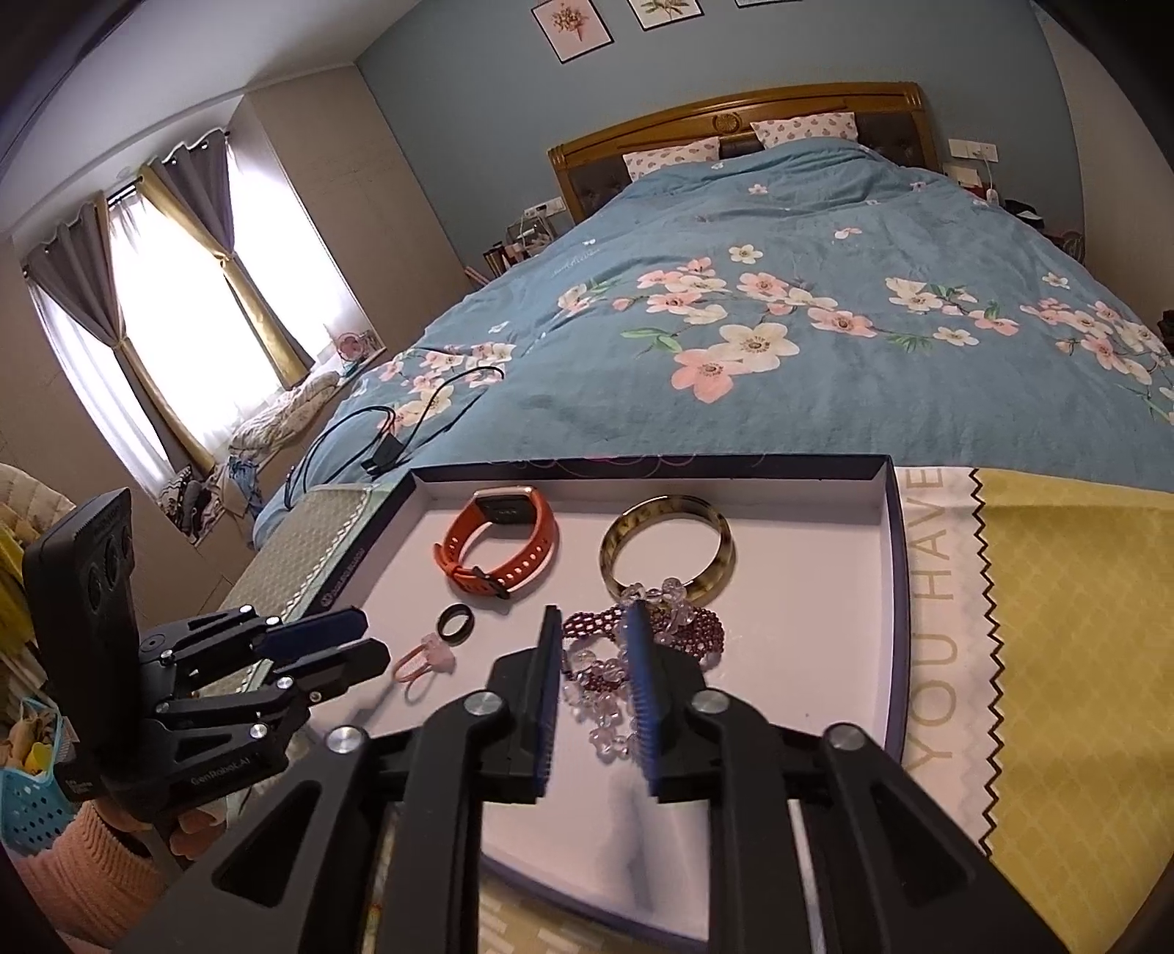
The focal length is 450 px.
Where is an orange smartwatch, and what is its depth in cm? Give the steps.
Location: (499, 505)
Edges: (461, 589), (537, 492)
Size in the image = √((537 - 461)² + (589 - 492)²) = 123 px
Real size ≈ 6.5 cm
Distance = focal length × real size / size in the image = 450 × 6.5 / 123 = 23.8 cm
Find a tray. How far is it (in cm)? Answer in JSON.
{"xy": [813, 607], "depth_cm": 16.1}
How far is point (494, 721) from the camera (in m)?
0.07
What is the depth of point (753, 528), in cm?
19.9
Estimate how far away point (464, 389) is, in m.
0.77
